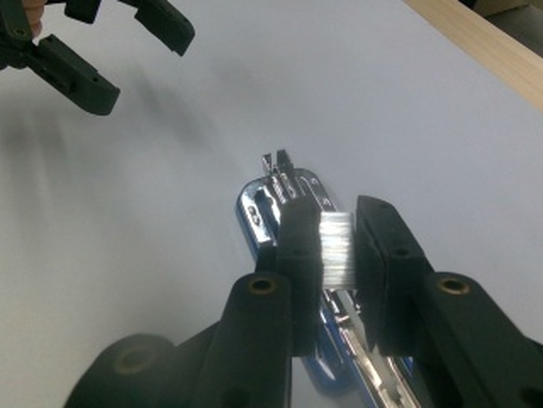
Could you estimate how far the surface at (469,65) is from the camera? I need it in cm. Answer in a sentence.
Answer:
The surface at (469,65) is at a depth of 33.2 cm.
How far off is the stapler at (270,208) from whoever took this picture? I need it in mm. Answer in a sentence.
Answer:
In camera coordinates, the stapler at (270,208) has a depth of 221 mm.
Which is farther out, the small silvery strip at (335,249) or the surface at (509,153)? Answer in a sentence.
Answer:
As for the small silvery strip at (335,249) and the surface at (509,153), the farther away is the surface at (509,153).
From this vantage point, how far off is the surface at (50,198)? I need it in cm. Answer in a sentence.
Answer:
Along the camera's viewing axis, the surface at (50,198) is 26.4 cm out.
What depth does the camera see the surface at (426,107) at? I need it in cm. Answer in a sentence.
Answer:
The z-distance from the camera to the surface at (426,107) is 29.9 cm.
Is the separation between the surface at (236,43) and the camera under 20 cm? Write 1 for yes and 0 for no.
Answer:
0
